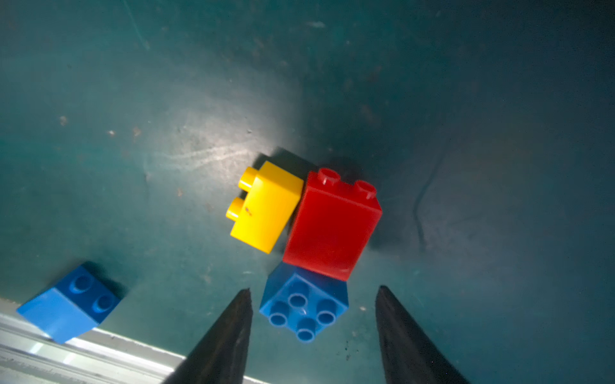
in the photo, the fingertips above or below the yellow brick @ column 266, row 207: below
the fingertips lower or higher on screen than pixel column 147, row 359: higher
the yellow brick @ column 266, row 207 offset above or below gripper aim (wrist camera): 3.8 centimeters up
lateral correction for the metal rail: 16.5 centimeters to the left
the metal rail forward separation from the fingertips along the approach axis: 2.9 centimeters
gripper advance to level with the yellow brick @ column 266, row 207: 1.3 centimeters
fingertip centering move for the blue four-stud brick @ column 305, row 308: 0.0 centimeters to the left, 0.7 centimeters down
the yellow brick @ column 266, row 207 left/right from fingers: 1.6 centimeters to the left
